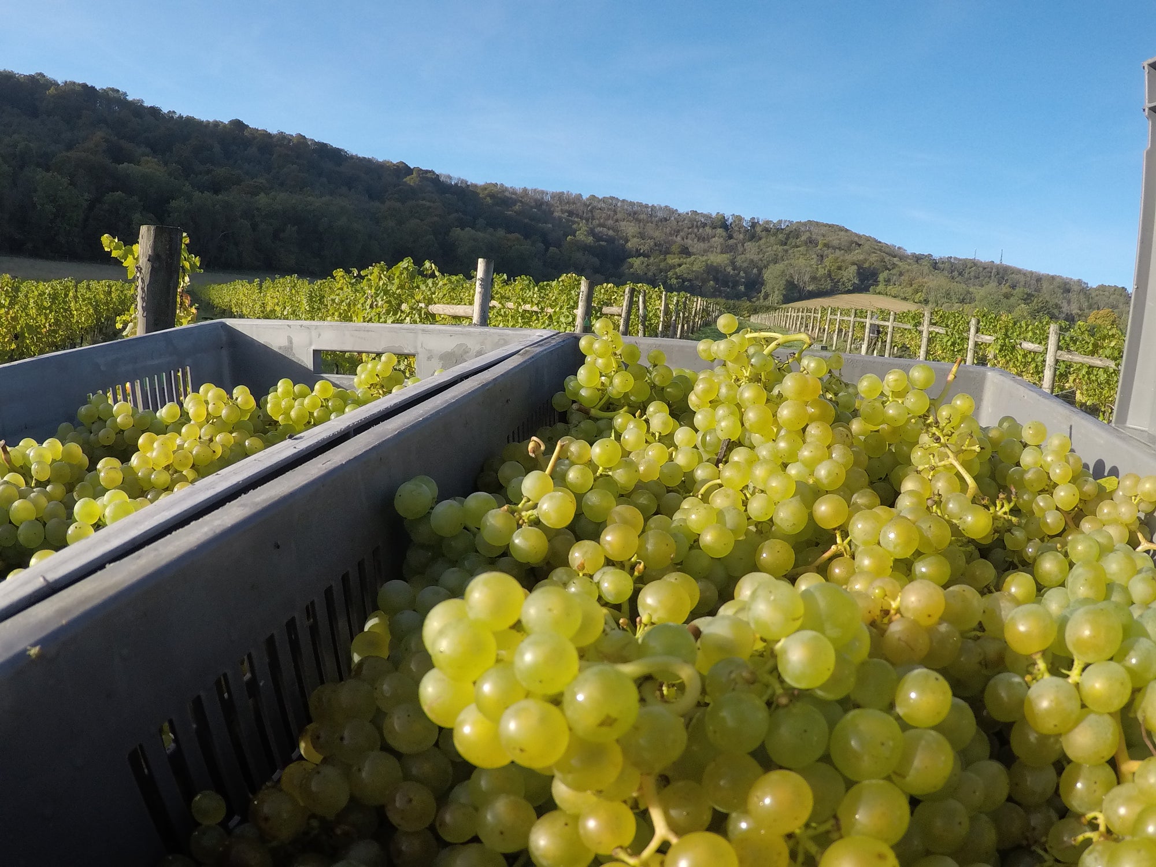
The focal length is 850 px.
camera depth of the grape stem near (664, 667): 18 centimetres
